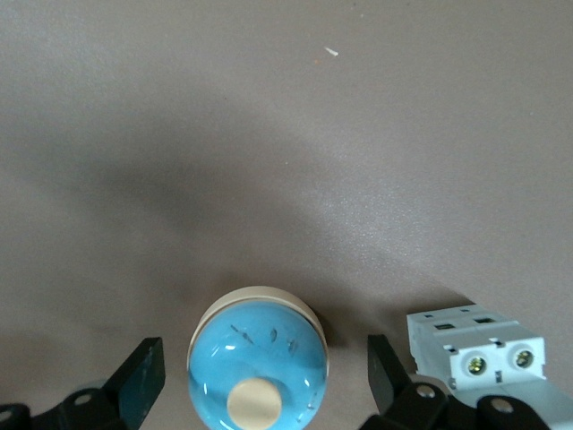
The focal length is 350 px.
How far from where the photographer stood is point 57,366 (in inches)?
6.33

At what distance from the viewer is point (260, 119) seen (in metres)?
0.16

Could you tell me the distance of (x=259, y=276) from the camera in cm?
16.2

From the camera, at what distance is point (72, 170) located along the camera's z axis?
0.15 meters

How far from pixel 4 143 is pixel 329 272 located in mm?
156

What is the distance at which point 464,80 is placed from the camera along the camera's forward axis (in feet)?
0.52

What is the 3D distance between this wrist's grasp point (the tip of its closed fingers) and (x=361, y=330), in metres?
0.05

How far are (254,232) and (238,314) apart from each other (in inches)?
1.50

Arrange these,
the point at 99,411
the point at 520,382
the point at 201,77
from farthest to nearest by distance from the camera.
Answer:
1. the point at 201,77
2. the point at 520,382
3. the point at 99,411

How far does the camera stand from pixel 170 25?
15.1 cm

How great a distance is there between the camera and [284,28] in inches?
6.02

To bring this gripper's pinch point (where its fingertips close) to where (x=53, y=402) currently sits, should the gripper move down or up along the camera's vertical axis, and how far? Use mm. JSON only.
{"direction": "down", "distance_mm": 28}

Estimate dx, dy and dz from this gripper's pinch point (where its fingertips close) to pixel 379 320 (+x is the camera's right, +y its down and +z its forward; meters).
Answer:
(0.054, -0.010, 0.002)

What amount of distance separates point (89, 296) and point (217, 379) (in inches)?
2.96

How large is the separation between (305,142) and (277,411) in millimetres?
110

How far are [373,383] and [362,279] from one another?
0.04 m

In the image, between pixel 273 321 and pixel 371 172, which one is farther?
pixel 371 172

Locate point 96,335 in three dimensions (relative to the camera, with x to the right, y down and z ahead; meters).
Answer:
(-0.090, 0.056, 0.160)

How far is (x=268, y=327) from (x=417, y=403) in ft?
0.19

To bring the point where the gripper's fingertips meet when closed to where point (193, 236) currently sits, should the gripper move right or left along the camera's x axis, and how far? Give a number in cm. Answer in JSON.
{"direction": "left", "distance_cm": 3.3}

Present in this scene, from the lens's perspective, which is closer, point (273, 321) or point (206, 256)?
point (273, 321)

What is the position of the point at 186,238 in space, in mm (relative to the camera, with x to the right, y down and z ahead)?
(-47, 10, 158)

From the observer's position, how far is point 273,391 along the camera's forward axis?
0.408 feet

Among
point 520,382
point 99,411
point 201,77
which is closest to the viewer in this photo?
point 99,411

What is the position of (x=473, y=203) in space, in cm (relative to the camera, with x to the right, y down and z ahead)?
(8.7, -0.6, 16.3)

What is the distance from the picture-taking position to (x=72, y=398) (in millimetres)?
102

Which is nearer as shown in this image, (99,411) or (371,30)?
(99,411)
